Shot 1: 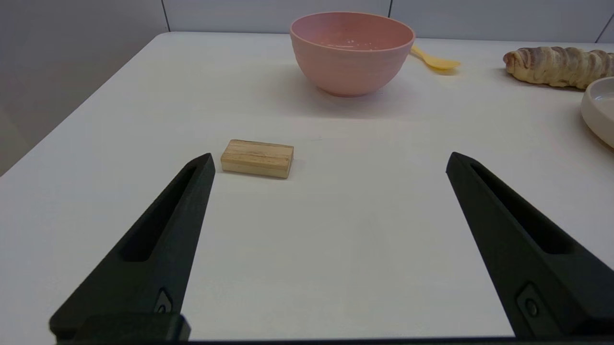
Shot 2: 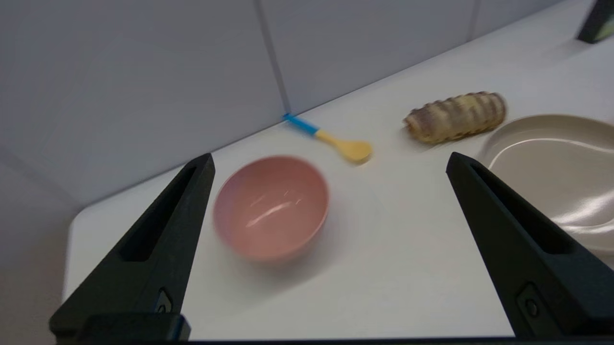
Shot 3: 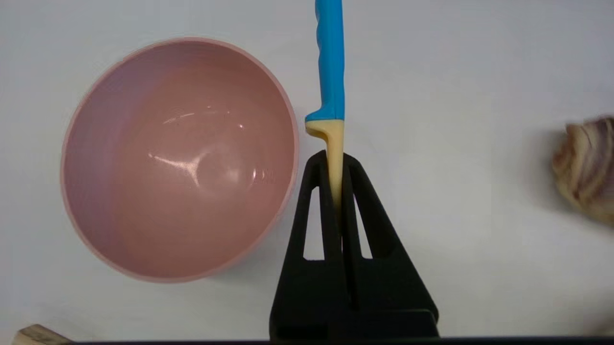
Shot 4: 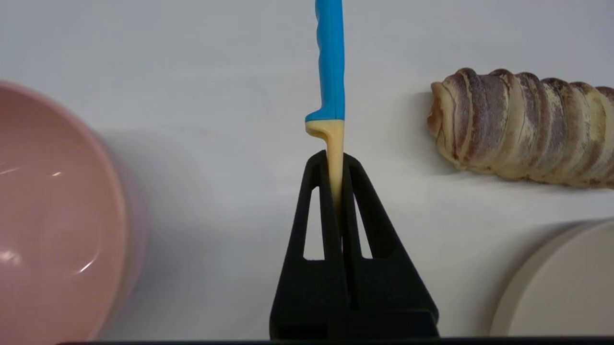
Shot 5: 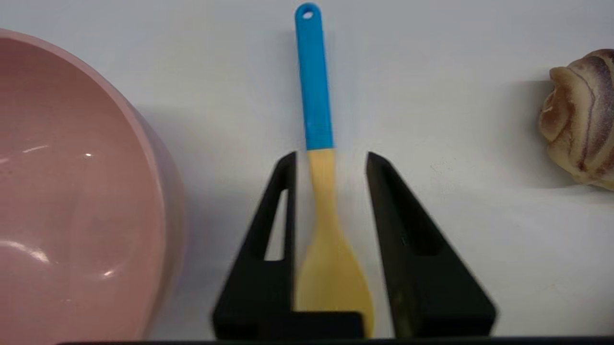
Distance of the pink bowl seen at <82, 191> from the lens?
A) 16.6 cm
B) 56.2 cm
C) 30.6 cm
A)
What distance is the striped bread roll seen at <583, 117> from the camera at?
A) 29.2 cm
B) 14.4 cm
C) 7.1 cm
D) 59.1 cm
B)
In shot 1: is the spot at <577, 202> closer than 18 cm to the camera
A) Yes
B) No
B)
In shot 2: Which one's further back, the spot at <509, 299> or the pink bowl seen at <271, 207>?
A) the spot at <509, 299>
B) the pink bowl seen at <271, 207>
B)
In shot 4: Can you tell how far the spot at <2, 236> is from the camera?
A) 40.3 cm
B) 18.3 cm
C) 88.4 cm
B)
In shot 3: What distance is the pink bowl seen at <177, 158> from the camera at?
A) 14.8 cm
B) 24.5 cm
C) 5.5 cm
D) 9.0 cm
B)
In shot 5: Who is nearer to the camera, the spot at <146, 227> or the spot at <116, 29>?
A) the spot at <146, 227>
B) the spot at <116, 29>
A)
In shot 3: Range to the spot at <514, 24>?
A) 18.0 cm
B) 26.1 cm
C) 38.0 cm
B)
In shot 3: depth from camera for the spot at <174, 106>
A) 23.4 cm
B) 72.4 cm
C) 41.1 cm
A)
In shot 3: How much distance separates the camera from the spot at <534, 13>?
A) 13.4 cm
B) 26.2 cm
B)
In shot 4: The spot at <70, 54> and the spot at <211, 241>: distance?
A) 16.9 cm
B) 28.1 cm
A)
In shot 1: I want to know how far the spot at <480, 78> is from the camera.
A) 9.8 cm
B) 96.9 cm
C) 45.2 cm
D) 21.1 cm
C)
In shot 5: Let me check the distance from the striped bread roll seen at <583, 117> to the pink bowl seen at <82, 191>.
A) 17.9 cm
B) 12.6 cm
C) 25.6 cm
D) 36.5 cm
C)
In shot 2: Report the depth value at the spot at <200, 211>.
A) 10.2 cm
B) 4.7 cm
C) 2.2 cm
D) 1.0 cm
A)
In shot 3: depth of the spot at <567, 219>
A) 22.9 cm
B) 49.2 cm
A)
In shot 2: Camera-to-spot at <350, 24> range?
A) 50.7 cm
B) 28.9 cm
A)
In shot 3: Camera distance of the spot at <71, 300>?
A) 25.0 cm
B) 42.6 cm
A)
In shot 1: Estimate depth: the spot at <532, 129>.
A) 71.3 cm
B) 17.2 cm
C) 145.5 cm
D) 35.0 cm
D)
